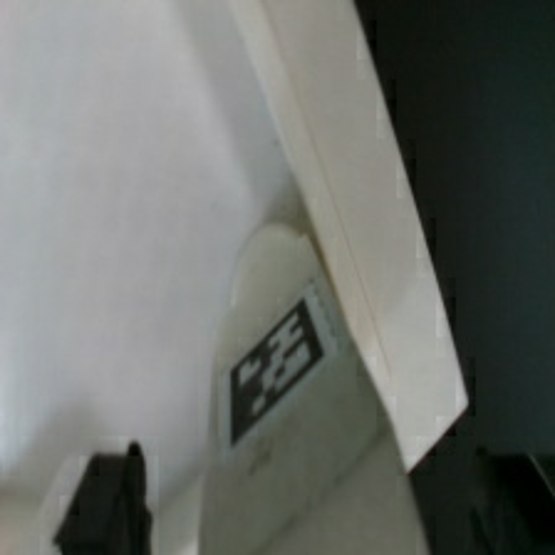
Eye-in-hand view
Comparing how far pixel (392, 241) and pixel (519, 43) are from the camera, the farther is pixel (519, 43).
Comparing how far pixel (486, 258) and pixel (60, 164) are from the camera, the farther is pixel (486, 258).
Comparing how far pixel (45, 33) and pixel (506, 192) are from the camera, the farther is pixel (506, 192).
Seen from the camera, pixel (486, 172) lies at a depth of 14.7 centimetres.
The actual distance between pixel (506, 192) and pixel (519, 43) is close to 3.0 centimetres.
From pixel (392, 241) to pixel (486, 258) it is 5.7 centimetres.
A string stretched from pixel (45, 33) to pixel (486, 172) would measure 15.3 centimetres.
